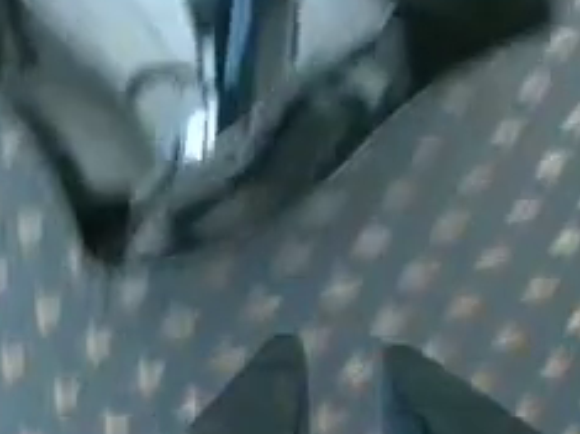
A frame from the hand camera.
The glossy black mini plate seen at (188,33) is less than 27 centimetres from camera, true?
Yes
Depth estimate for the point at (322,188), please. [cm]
The point at (322,188) sits about 15.5 centimetres away.
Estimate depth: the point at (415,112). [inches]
Roughly 6.2 inches.
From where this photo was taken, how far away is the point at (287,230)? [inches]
It's about 6.1 inches away.
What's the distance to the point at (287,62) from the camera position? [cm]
Close to 14.8 centimetres.
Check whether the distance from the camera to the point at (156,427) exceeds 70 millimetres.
Yes
